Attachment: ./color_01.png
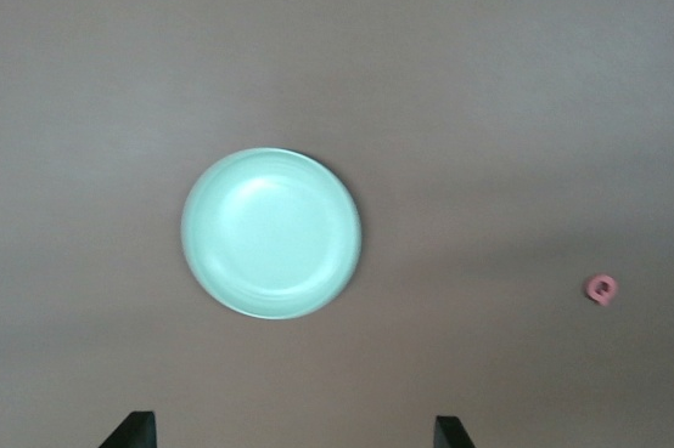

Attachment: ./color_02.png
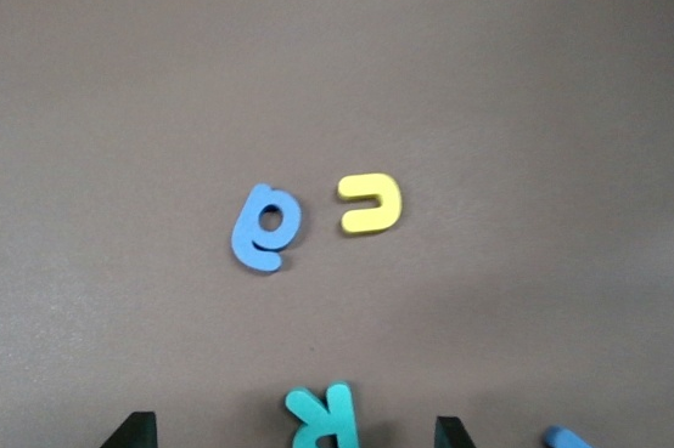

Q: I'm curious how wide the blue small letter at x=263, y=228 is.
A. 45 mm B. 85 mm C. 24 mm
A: C. 24 mm
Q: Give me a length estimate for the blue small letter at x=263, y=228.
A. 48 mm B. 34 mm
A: B. 34 mm
